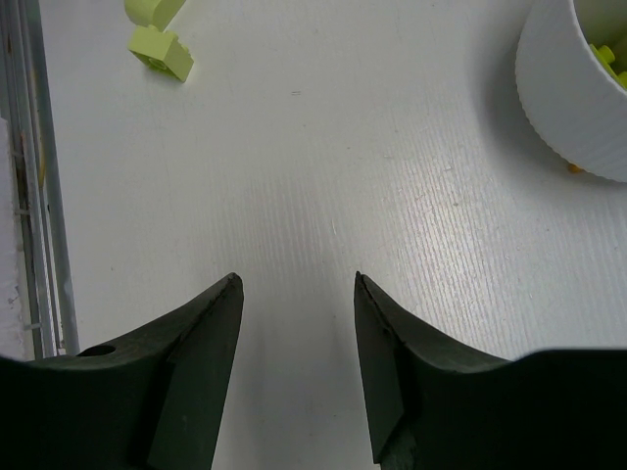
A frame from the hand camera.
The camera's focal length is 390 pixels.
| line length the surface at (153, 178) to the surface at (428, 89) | 0.213 m. |
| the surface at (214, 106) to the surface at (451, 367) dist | 0.277 m. |
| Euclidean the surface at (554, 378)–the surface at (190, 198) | 0.280 m. |
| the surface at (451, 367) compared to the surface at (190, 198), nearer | The surface at (451, 367). |
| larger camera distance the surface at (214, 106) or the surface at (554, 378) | The surface at (214, 106). |
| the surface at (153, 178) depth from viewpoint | 0.293 m. |
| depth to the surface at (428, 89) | 0.265 m. |
